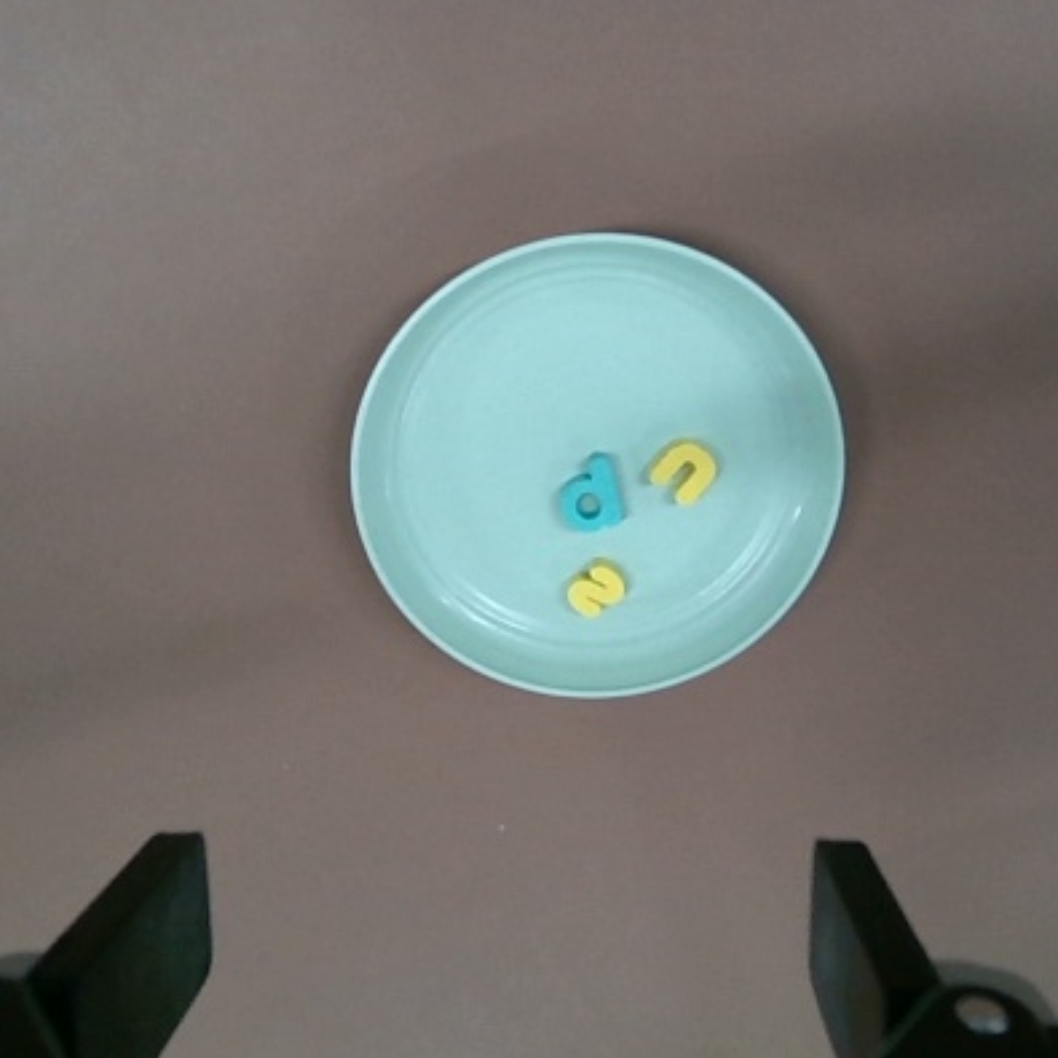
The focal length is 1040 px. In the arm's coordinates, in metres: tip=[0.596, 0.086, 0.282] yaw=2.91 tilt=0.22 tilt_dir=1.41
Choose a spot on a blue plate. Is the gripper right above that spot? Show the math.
Blue plate: at (571, 349)
Where the gripper would land: (541, 407)
Error right in the picture ~ 0.013 m
Error up in the picture ~ 0.025 m
Picture right, in the arm's axes = (cos(yaw), sin(yaw)) = (cos(2.91), sin(2.91)) = (-0.973, 0.230)
Picture up, in the arm's axes = (-sin(yaw), cos(yaw)) = (-0.230, -0.973)
Move = error right * picture right + error up * picture up = 0.013 * (-0.973, 0.230) + 0.025 * (-0.230, -0.973) = (-0.018, -0.021) m
New position = tip + move = (0.596, 0.086) + (-0.018, -0.021) = (0.578, 0.065) m
Length of the move = sqrt((-0.018)**2 + (-0.021)**2) = 0.028 m
Lined up (within 0.02 m)? 0.028 >= 0.02, so no
